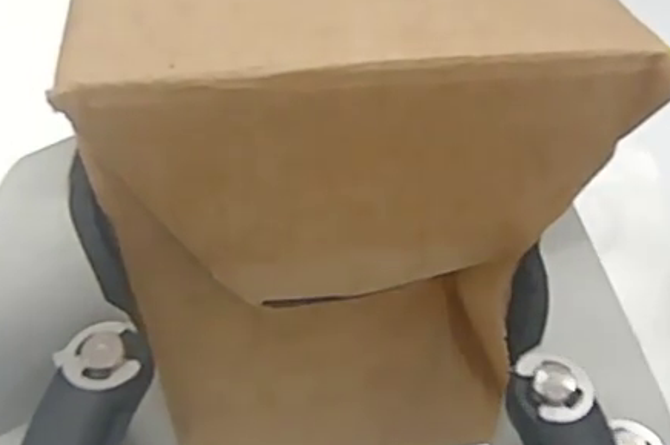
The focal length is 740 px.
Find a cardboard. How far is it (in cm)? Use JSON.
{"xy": [332, 95], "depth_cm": 8.4}
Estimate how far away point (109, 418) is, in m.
0.08
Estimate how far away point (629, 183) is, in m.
0.52
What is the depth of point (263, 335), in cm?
11.4
